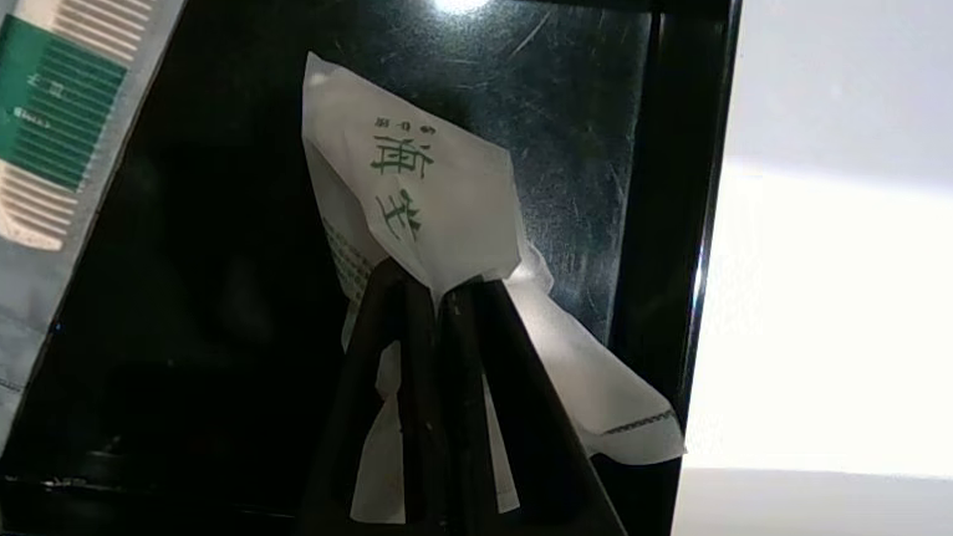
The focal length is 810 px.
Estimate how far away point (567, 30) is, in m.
0.17
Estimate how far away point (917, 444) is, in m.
0.30
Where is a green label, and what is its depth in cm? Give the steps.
Location: (46, 85)
Edge pixels: (16, 165), (68, 40)
Apparent size = √((68 - 16)² + (165 - 40)²) = 135 px
Physical size ≈ 2.8 cm
Depth = focal length × physical size / apparent size = 810 × 2.8 / 135 = 16.8 cm
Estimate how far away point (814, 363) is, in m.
0.30
